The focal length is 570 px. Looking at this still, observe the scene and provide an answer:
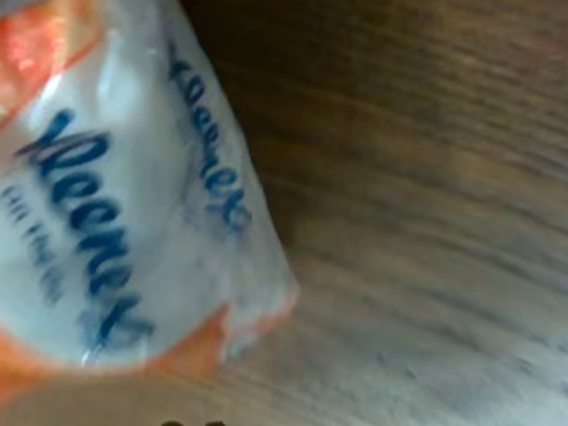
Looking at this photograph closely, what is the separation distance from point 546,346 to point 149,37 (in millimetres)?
77

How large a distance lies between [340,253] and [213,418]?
0.04 metres

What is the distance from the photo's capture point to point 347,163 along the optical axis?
8.6 centimetres

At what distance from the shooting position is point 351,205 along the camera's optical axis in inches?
3.49

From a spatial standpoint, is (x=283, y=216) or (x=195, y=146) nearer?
(x=195, y=146)

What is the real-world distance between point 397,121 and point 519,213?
2.2 cm

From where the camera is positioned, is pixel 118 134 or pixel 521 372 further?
pixel 521 372

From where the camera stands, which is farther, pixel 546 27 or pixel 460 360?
pixel 460 360

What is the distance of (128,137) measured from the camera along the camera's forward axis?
59 millimetres

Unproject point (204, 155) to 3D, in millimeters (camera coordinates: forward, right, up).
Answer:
(68, -10, 7)

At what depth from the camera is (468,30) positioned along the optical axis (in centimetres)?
7.8

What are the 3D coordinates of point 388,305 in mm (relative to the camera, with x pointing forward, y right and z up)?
(95, 16, -15)

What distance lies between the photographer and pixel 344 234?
91mm

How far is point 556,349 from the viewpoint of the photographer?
0.10 m

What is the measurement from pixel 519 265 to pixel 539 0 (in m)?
0.04

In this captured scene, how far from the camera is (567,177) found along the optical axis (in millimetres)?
85

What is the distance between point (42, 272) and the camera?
5.8 centimetres

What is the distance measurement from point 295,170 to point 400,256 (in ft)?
0.07

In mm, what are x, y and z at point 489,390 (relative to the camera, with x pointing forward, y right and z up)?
(100, 34, -30)

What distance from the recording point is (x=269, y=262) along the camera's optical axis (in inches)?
3.01
